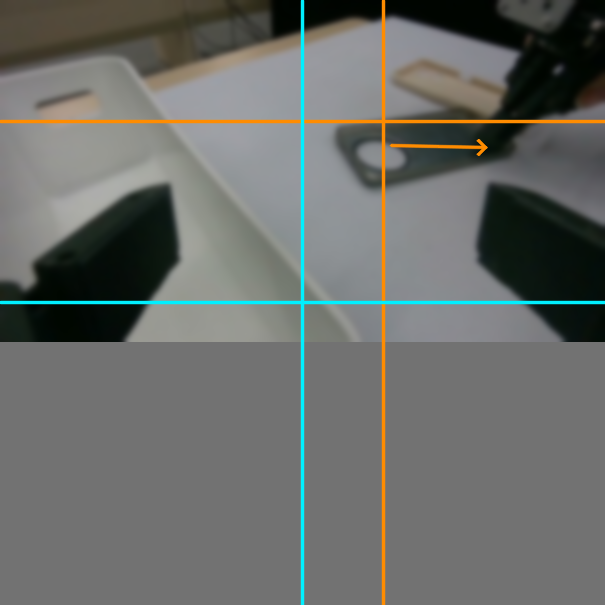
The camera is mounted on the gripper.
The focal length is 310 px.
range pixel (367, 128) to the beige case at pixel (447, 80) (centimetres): 16.9
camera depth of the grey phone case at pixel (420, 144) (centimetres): 31.7
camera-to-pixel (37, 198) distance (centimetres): 24.5
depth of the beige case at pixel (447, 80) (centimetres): 41.7
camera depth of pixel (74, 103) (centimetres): 42.8
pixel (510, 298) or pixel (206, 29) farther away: pixel (206, 29)
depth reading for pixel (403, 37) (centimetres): 54.1
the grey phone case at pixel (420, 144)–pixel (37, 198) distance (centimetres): 34.3
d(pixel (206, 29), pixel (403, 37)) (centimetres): 196.6
